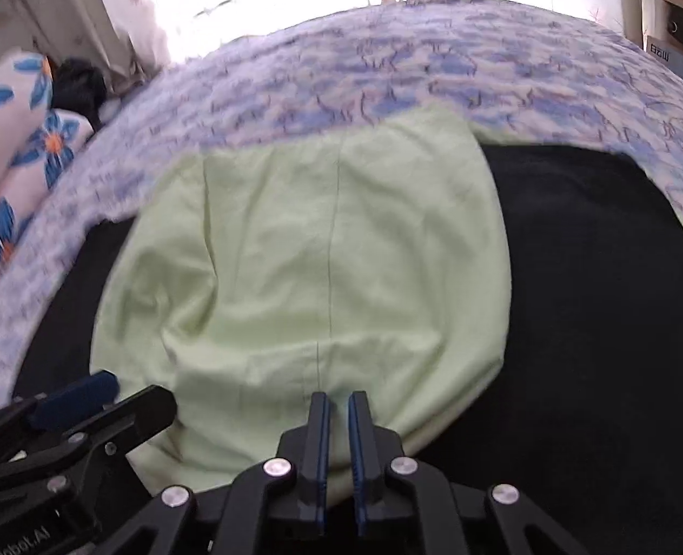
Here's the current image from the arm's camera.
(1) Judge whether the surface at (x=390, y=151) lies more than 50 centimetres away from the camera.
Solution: nope
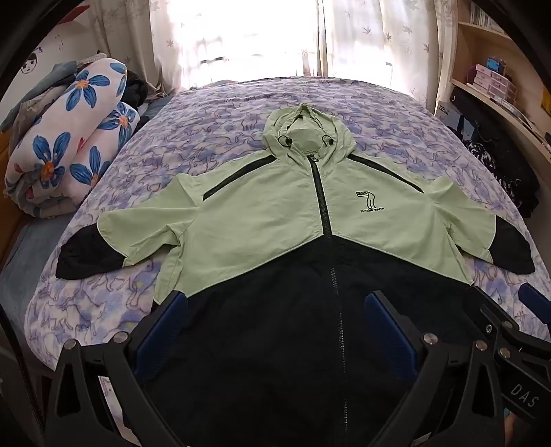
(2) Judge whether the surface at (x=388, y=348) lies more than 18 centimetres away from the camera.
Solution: nope
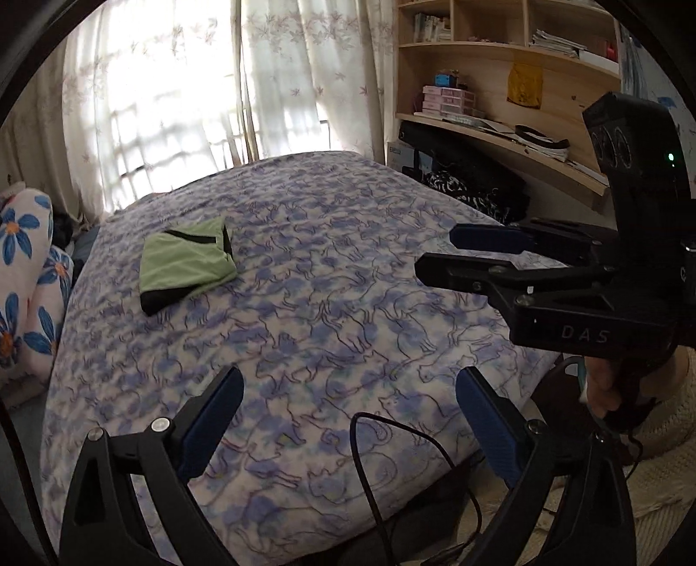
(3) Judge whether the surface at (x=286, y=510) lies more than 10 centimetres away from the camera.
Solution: yep
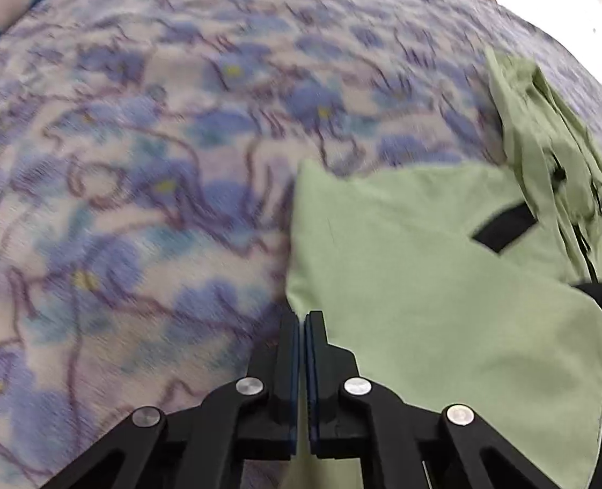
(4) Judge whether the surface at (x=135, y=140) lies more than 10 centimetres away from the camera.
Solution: yep
